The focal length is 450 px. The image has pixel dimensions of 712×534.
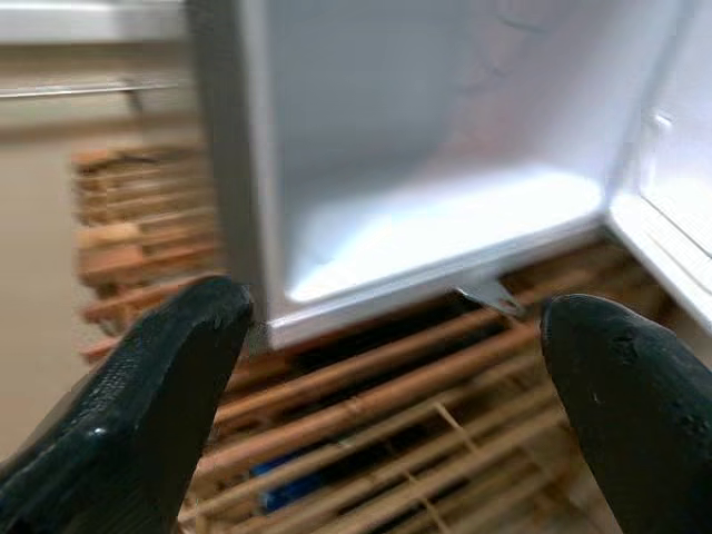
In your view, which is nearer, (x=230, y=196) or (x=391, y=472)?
(x=230, y=196)

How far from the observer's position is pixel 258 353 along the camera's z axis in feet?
0.969

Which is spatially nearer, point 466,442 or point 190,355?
point 190,355

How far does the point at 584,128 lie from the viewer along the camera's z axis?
43.4 centimetres

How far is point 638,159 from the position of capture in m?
0.393

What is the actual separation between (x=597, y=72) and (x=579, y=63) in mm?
23

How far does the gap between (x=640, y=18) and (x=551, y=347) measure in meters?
0.395

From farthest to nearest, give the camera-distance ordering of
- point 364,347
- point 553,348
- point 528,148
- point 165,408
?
point 528,148
point 364,347
point 553,348
point 165,408

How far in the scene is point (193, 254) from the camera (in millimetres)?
389

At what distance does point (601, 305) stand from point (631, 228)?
37.9 centimetres

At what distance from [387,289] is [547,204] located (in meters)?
0.204

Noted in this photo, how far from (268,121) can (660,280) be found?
353 mm

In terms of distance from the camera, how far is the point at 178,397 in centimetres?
6.8

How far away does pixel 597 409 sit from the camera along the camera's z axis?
0.260ft

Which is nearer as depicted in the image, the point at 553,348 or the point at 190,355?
the point at 190,355

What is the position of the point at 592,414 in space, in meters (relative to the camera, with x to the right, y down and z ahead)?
(0.042, 0.028, 0.081)

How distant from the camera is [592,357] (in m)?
0.080

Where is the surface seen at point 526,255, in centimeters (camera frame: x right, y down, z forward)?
(14.7, -0.6, 39.4)

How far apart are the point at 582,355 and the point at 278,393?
20.9cm

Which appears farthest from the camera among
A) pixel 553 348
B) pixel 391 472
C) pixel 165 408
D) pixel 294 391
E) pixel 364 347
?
pixel 391 472

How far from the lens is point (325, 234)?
0.365m

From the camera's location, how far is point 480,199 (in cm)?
43.1

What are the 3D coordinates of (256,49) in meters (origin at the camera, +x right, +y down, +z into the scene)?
(-0.046, -0.096, 0.202)
